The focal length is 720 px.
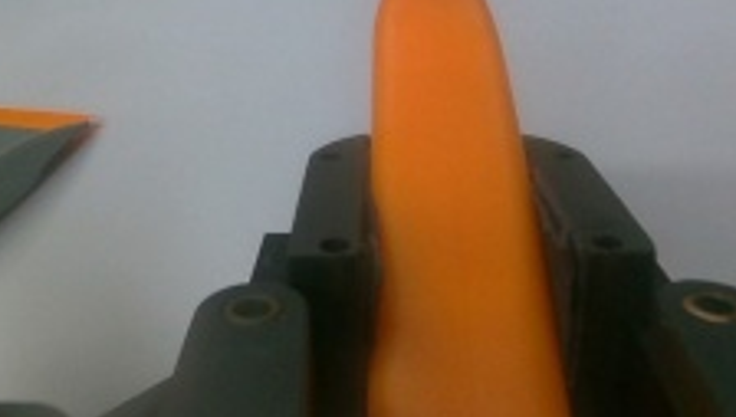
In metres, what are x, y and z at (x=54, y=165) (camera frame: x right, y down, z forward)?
(-0.140, -0.019, 0.320)

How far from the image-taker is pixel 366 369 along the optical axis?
0.081 meters

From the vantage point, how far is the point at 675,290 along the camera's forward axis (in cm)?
7.2

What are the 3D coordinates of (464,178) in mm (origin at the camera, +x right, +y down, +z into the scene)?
(12, -4, 87)

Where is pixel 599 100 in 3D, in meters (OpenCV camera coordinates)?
(0.075, -0.035, 0.227)

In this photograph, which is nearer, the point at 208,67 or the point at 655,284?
the point at 655,284

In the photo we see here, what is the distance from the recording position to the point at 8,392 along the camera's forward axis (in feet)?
0.768

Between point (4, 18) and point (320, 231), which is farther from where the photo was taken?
point (4, 18)

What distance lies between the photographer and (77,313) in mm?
248

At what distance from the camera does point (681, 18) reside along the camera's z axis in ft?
0.783

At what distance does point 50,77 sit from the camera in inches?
15.20

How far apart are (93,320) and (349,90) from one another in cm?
12.4

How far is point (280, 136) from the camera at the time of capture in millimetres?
274

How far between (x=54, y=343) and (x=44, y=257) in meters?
0.047

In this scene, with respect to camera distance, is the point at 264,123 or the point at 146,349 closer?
the point at 146,349

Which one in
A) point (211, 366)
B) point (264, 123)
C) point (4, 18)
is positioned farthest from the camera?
point (4, 18)

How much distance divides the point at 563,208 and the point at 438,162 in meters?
0.016

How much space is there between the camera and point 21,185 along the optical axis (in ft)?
1.003

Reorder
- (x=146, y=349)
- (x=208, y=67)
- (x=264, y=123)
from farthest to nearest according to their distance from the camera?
(x=208, y=67) → (x=264, y=123) → (x=146, y=349)

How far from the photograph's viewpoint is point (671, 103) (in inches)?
8.45

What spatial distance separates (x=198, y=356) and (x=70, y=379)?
184 millimetres

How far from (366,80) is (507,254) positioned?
0.669 ft
